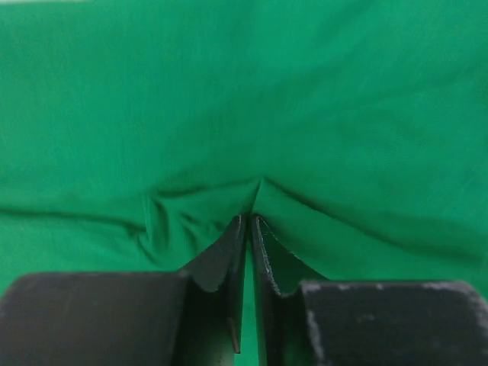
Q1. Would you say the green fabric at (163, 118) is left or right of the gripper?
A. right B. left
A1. B.

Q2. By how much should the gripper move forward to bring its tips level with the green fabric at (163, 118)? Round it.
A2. 3 centimeters

